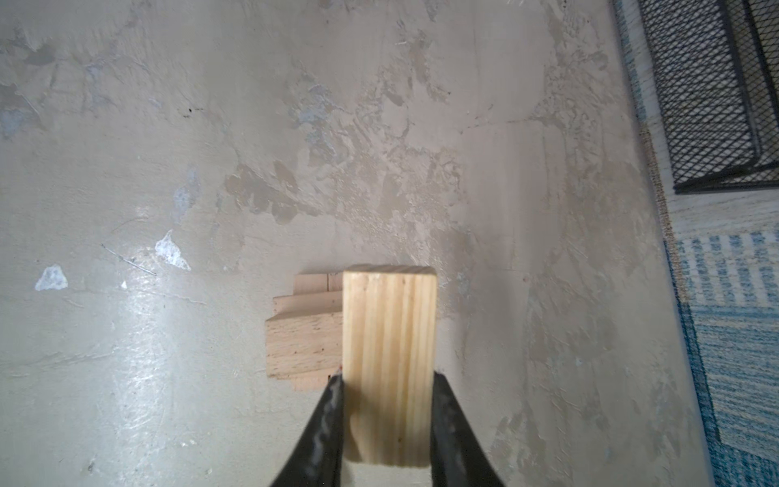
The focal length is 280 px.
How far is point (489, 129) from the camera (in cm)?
26.9
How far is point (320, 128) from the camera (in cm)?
23.5
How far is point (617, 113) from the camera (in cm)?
30.6
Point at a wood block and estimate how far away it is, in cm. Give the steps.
Pixel: (390, 295)
Endpoints: (343, 364), (433, 367)
Apparent size = √((433 - 343)² + (367 - 364)²) = 90 px
Real size ≈ 2.8 cm
Depth = focal length × real size / apparent size = 280 × 2.8 / 90 = 8.7 cm
